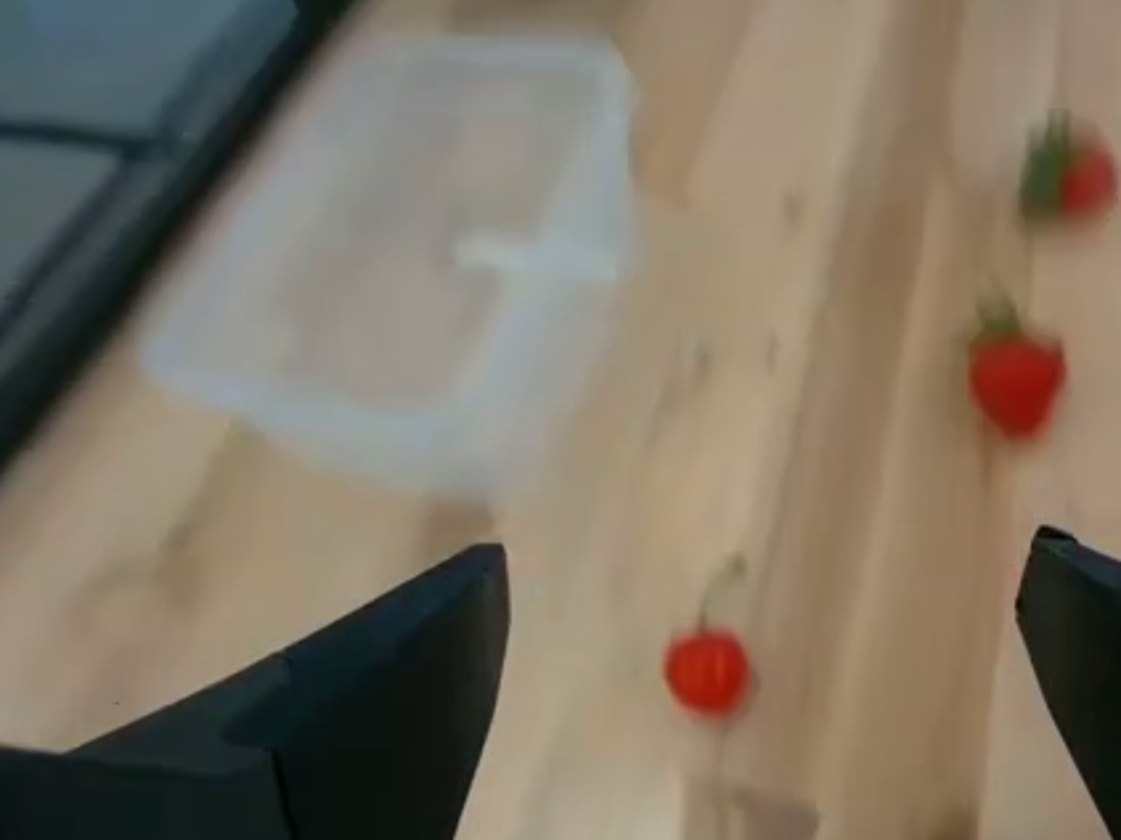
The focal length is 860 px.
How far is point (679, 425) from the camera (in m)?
0.323
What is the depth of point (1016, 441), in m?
0.298
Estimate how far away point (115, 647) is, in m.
0.308
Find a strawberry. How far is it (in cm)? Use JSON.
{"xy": [1016, 369], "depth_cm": 28.6}
